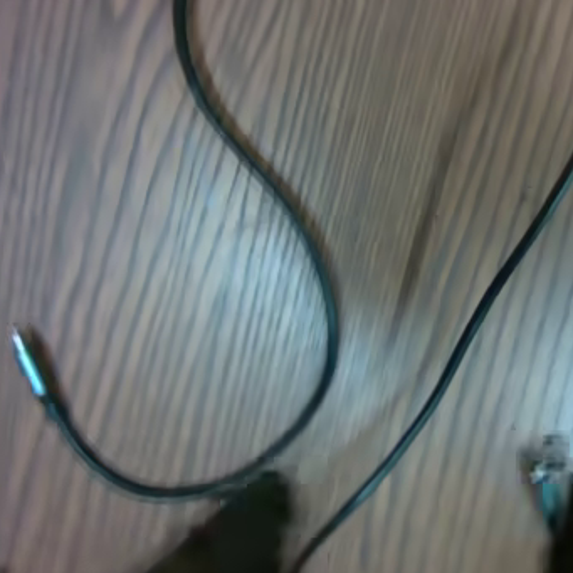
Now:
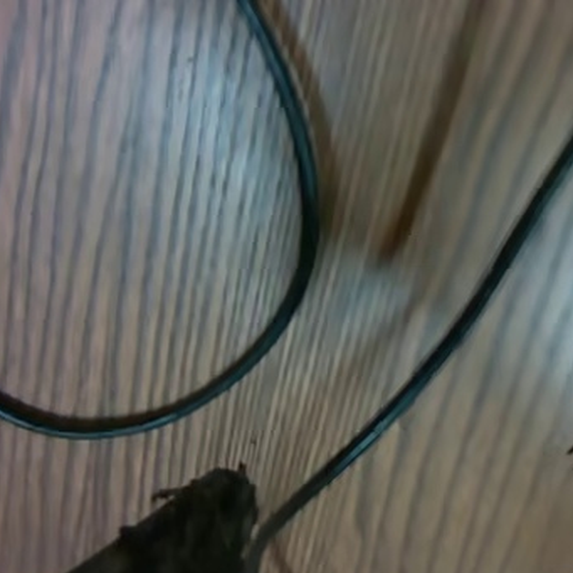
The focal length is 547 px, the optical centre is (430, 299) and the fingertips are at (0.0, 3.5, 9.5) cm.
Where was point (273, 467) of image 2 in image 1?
[300, 519]
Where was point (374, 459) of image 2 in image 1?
[373, 509]
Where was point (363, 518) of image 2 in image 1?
[365, 560]
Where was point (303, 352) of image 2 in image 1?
[324, 432]
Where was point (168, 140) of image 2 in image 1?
[244, 297]
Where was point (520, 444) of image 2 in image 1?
[475, 499]
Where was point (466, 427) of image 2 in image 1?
[436, 484]
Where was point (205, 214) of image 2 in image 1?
[264, 343]
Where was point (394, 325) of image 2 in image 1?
[385, 411]
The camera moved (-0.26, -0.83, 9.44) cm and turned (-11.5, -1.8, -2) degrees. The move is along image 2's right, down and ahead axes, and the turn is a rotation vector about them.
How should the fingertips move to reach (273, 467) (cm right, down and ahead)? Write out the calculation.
In image 1: (300, 519)
Lens distortion: small
Without the rotation = (300, 519) rotated by (11.5, 1.8, 2) degrees = (320, 394)
Disparity in y = 394 − 467 = -73 px
Pixels from centre = 394 − 299 = 95 px
Depth = (focal length × move down − pixels from centre × move ahead) ÷ disparity = (547 × (-0.83) − 95 × 9.44) ÷ (-73) = (-454.01 − 896.8) ÷ (-73) = -1350.81 ÷ (-73) = 18.5 cm
Right of the camera = (x − centre x) × depth ÷ focal length = (273 − 430) × 18.5 ÷ 547 = -5.3 cm
Down from the camera = (y − centre y) × depth ÷ focal length = (467 − 299) × 18.5 ÷ 547 = 5.7 cm
Offset = (right, down, depth) − fingertips = (-5.3, 5.7, 18.5) − (0.0, 3.5, 9.5) = (-5.3, 2.2, 9.0) cm
Would closing now pinch that exact spot? no
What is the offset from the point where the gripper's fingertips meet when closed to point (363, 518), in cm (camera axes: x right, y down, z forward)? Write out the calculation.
In image 1: (365, 560)
Lens distortion: small
Without the rotation = (365, 560) rotated by (11.5, 1.8, 2) degrees = (380, 433)
Disparity in y = 433 − 518 = -85 px
Pixels from centre = 433 − 299 = 134 px
Depth = (focal length × move down − pixels from centre × move ahead) ÷ disparity = (547 × (-0.83) − 134 × 9.44) ÷ (-85) = (-454.01 − 1264.96) ÷ (-85) = -1718.97 ÷ (-85) = 20.2 cm
Right of the camera = (x − centre x) × depth ÷ focal length = (363 − 430) × 20.2 ÷ 547 = -2.5 cm
Down from the camera = (y − centre y) × depth ÷ focal length = (518 − 299) × 20.2 ÷ 547 = 8.1 cm
Offset = (right, down, depth) − fingertips = (-2.5, 8.1, 20.2) − (0.0, 3.5, 9.5) = (-2.5, 4.6, 10.7) cm
Would closing now pinch that exact spot? no
